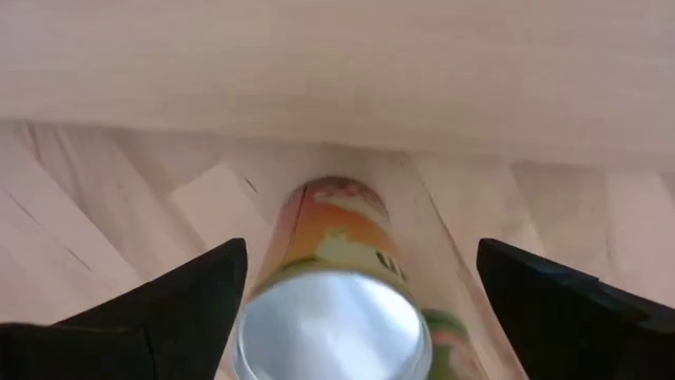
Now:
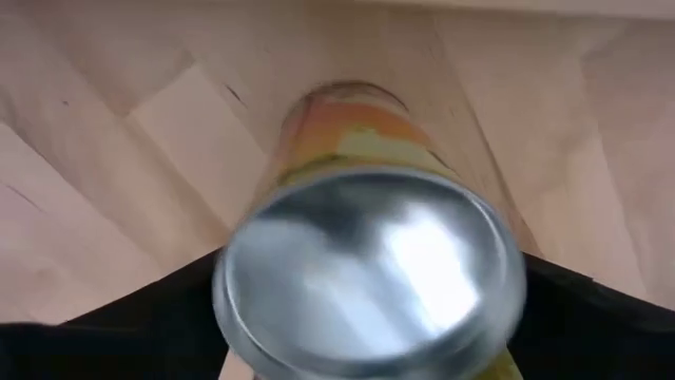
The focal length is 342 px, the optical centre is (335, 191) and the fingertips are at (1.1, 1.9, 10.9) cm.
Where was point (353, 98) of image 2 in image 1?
[337, 199]
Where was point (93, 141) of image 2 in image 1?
[135, 215]
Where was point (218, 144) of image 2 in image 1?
[233, 218]
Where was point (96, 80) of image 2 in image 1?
[145, 171]
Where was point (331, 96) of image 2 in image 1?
[323, 192]
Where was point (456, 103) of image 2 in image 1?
[419, 195]
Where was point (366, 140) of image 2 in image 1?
[338, 245]
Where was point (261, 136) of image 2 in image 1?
[265, 212]
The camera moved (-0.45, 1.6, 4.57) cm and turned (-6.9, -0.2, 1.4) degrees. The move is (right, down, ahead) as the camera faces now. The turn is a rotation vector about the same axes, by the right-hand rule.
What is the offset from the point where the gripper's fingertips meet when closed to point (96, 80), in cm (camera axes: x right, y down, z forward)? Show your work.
In image 1: (145, 171)
Lens distortion: small
Without the rotation = (145, 171) rotated by (6.9, 0.2, -1.4) degrees = (143, 134)
Parallax in y = 134 − 80 = 54 px
Pixels from centre = 134 − 191 = -57 px
Depth = (focal length × move down − pixels from centre × move ahead) ÷ parallax = (342 × 1.6 − (-57) × 4.57) ÷ 54 = (547.2 − (-260.49)) ÷ 54 = 807.69 ÷ 54 = 15.0 cm
Right of the camera = (x − centre x) × depth ÷ focal length = (96 − 335) × 15.0 ÷ 342 = -10.5 cm
Down from the camera = (y − centre y) × depth ÷ focal length = (80 − 191) × 15.0 ÷ 342 = -4.9 cm
From the fingertips = (right, down, depth) − fingertips = (-10.5, -4.9, 15.0) − (1.1, 1.9, 10.9) = (-11.6, -6.8, 4.1) cm
If I closed now, would that point be between the fingertips? no
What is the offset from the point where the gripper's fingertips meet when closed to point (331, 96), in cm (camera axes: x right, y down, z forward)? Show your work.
In image 1: (323, 192)
Lens distortion: small
Without the rotation = (323, 192) rotated by (6.9, 0.2, -1.4) degrees = (324, 151)
Parallax in y = 151 − 96 = 55 px
Pixels from centre = 151 − 191 = -40 px
Depth = (focal length × move down − pixels from centre × move ahead) ÷ parallax = (342 × 1.6 − (-40) × 4.57) ÷ 55 = (547.2 − (-182.8)) ÷ 55 = 730 ÷ 55 = 13.3 cm
Right of the camera = (x − centre x) × depth ÷ focal length = (331 − 335) × 13.3 ÷ 342 = -0.2 cm
Down from the camera = (y − centre y) × depth ÷ focal length = (96 − 191) × 13.3 ÷ 342 = -3.7 cm
From the fingertips = (right, down, depth) − fingertips = (-0.2, -3.7, 13.3) − (1.1, 1.9, 10.9) = (-1.3, -5.6, 2.4) cm
If I closed now, would that point be between the fingertips? no
